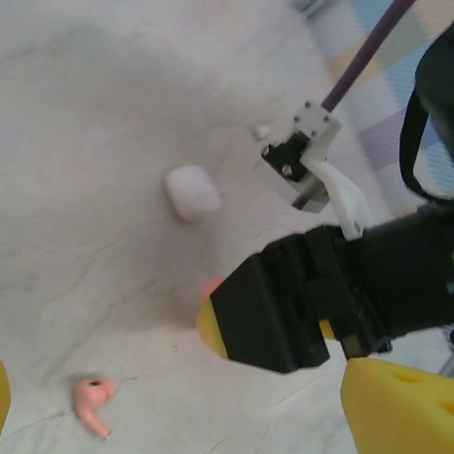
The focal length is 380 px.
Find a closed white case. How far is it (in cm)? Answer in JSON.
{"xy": [192, 192], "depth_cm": 30.6}
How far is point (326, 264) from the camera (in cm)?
17.2
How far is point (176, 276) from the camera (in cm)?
28.4
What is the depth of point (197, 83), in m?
0.405
